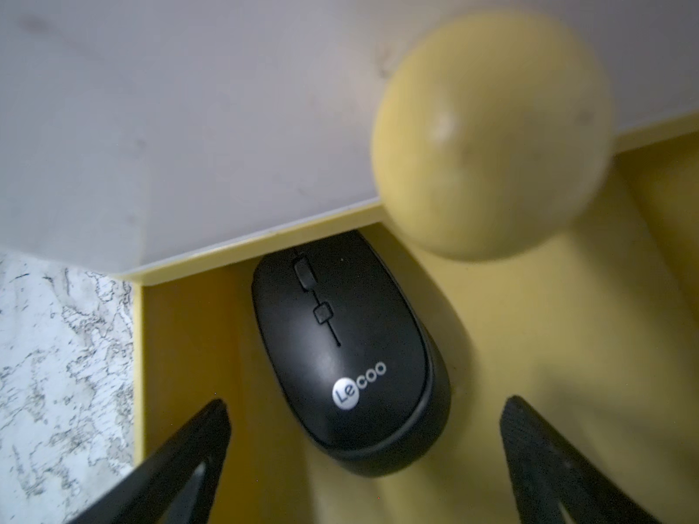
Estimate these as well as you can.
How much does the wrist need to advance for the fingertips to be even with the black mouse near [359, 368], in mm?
That'd be 13 millimetres.

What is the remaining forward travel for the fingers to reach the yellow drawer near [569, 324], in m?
Approximately 0.037 metres.

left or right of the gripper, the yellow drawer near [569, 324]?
From what I can see, right.

